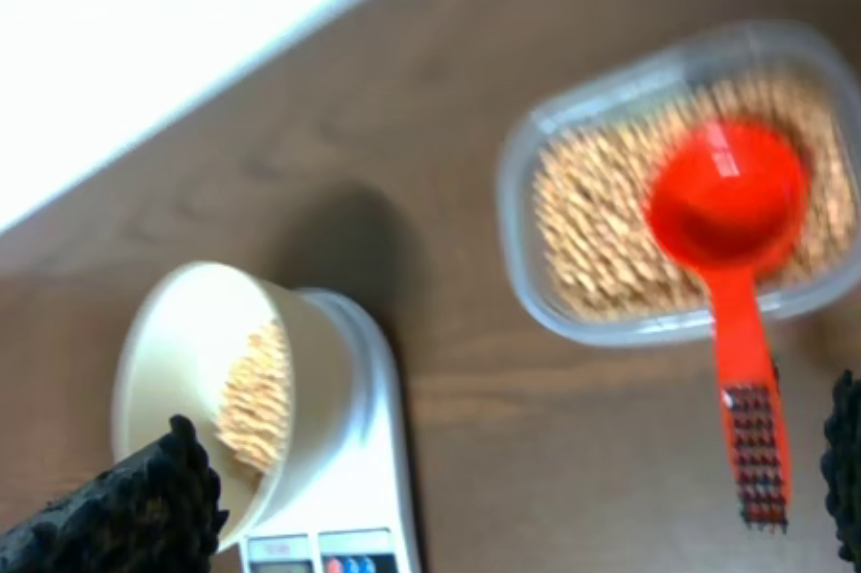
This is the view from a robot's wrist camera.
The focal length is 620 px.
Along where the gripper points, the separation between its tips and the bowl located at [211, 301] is 11.1 in.
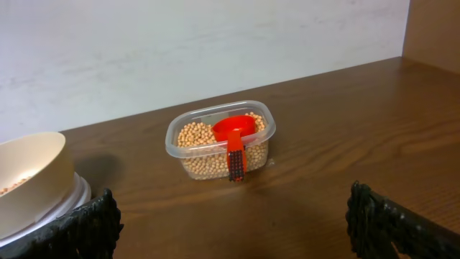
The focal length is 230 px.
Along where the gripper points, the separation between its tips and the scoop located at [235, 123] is 10.4 in.
